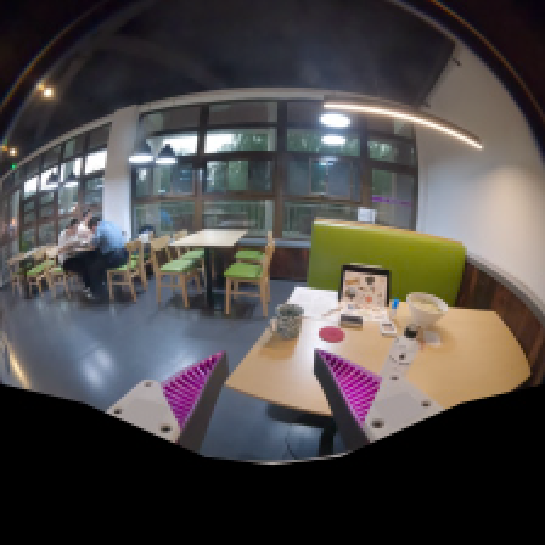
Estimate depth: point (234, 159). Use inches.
121.2 inches
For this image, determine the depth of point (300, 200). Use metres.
3.194 metres
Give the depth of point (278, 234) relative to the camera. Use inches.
134.7 inches
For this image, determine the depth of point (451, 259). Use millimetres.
1174 millimetres
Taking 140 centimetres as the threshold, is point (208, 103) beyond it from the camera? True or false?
true
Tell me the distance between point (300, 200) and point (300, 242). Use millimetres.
659 millimetres
